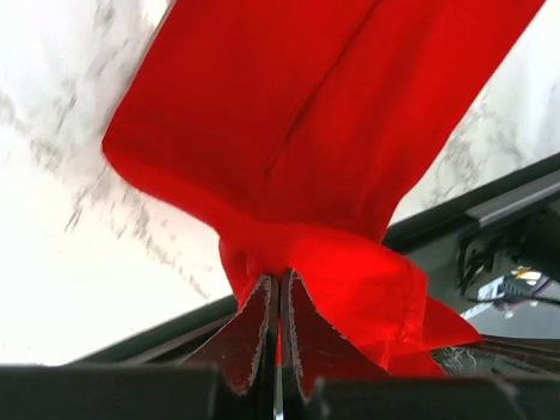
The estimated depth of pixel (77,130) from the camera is 25cm.
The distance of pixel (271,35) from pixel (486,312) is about 41cm.
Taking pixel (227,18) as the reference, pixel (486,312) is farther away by 27cm.
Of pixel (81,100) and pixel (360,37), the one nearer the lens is pixel (81,100).
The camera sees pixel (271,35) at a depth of 27cm.
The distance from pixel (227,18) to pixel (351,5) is 8cm.
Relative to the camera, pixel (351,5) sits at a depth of 29cm.
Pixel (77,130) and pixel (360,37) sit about 18cm from each other.
